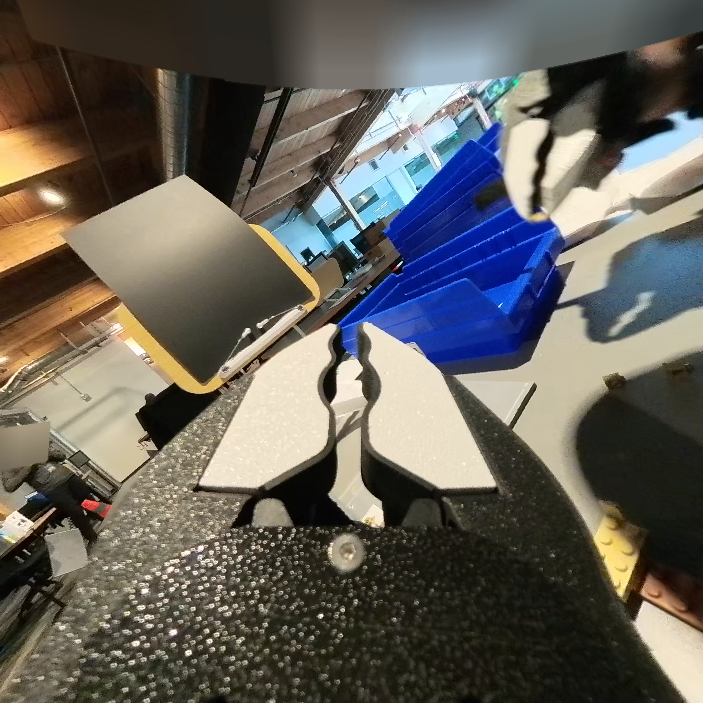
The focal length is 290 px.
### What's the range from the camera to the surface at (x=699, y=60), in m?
~0.226 meters.

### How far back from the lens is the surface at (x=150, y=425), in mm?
~2800 millimeters.

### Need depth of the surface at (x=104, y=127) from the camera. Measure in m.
~2.800 meters.

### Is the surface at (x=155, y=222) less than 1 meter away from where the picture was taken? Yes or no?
Yes.

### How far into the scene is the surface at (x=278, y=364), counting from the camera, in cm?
~10.0 centimeters.

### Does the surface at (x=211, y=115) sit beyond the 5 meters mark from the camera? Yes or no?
No.

